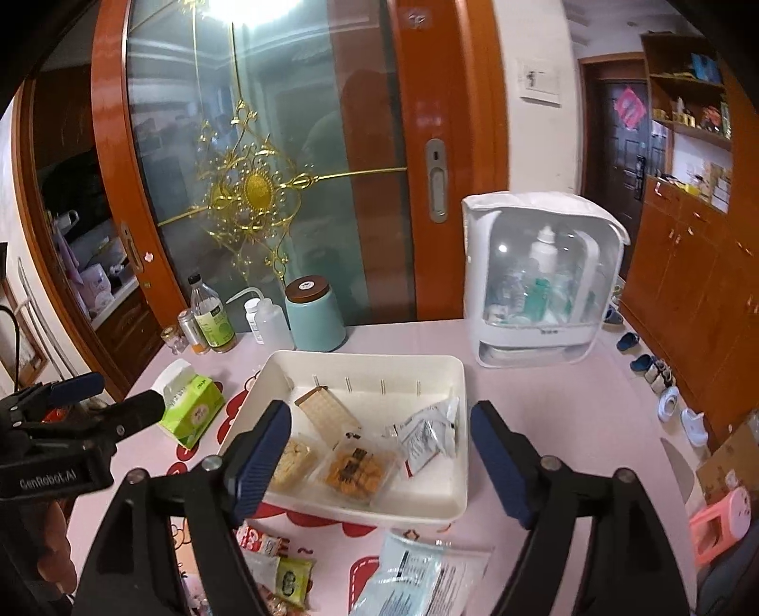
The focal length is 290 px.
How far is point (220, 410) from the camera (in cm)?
48.4
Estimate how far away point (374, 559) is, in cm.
27.3
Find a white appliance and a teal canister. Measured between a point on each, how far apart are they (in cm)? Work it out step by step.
White appliance: pixel (544, 255), depth: about 39.5 cm
Teal canister: pixel (314, 315), depth: about 53.6 cm
Difference in the image plane: about 39.2 cm
Depth difference = 53.6 - 39.5 = 14.1 cm
Total distance = sqrt(difference in the image plane^2 + depth difference^2) = sqrt(39.2^2 + 14.1^2) = 41.7 cm
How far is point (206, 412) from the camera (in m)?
0.449
